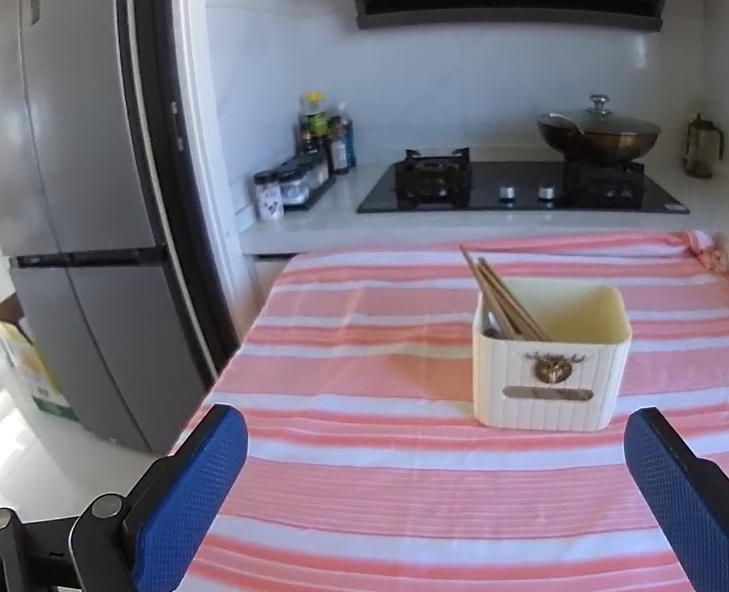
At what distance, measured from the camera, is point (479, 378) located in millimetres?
454

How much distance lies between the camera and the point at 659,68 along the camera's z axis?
1.027 m

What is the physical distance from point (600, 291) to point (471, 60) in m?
1.001

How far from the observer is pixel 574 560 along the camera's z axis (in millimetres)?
313

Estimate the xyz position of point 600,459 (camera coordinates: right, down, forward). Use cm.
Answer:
(24.0, 17.4, 40.1)

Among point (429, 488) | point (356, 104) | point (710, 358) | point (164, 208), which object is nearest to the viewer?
point (429, 488)

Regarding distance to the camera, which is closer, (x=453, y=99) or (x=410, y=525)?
(x=410, y=525)

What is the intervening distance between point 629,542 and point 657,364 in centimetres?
27.9

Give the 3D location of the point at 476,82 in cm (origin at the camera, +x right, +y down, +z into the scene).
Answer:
(32.1, -64.4, 121.6)

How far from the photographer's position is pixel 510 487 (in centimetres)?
40.0

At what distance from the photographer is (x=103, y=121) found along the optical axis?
2.768 feet

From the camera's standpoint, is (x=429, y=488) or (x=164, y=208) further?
(x=164, y=208)

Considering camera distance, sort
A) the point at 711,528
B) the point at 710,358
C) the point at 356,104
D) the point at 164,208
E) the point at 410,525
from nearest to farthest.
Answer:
the point at 711,528, the point at 410,525, the point at 710,358, the point at 164,208, the point at 356,104

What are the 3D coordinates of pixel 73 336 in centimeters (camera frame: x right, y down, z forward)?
(-95.9, 13.7, 125.0)

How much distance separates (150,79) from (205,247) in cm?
37.3

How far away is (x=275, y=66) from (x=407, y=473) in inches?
41.95

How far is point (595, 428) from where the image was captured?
1.422 ft

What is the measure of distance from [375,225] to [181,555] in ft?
2.794

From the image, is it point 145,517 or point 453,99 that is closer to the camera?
point 145,517

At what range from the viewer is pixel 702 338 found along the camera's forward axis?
0.522 metres

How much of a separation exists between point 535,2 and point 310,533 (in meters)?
1.280

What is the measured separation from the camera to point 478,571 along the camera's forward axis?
329 millimetres

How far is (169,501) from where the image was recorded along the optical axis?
0.078m
